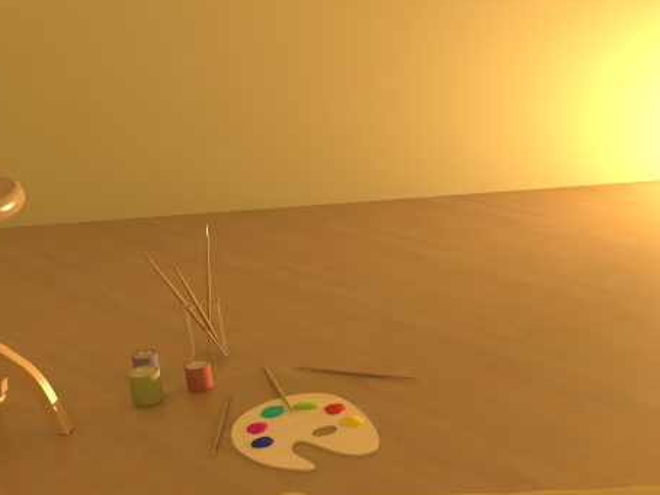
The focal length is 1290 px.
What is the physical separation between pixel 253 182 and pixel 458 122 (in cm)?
72

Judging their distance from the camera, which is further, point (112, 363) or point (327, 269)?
point (327, 269)

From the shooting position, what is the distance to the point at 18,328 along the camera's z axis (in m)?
3.57

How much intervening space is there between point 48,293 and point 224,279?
53 centimetres

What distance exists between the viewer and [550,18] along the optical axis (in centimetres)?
412

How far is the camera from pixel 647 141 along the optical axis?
165 inches

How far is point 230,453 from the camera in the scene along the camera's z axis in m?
2.68

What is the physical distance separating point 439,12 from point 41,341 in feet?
5.43

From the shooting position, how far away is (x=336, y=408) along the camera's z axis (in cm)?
280

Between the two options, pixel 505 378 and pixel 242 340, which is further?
pixel 242 340

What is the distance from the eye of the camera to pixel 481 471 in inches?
97.4

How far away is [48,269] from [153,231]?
1.36 ft

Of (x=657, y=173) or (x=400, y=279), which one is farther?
(x=657, y=173)

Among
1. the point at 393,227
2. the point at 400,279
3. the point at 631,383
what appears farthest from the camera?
the point at 393,227

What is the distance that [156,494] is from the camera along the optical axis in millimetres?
2541

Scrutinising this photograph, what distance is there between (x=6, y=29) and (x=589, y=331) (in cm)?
230

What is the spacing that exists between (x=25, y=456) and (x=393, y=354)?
885mm

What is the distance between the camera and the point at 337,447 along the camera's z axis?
2.63m

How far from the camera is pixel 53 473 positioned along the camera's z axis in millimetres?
2683

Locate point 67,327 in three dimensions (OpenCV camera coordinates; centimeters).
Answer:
(-71, 22, 353)

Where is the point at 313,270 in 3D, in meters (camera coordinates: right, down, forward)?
(-0.05, 0.07, 3.75)

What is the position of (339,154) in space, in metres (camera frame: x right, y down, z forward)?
(0.03, -0.31, 4.35)

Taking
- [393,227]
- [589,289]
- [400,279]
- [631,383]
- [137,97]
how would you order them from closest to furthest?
[631,383]
[589,289]
[400,279]
[393,227]
[137,97]
